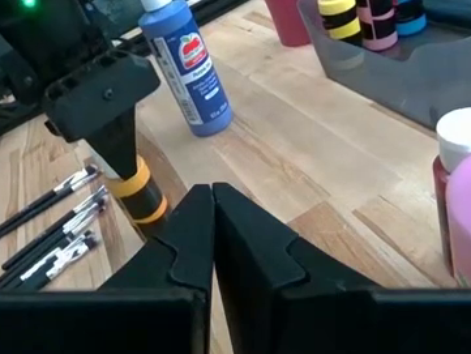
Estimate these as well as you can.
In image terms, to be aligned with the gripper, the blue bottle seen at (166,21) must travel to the right.
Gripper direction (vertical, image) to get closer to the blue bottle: up.
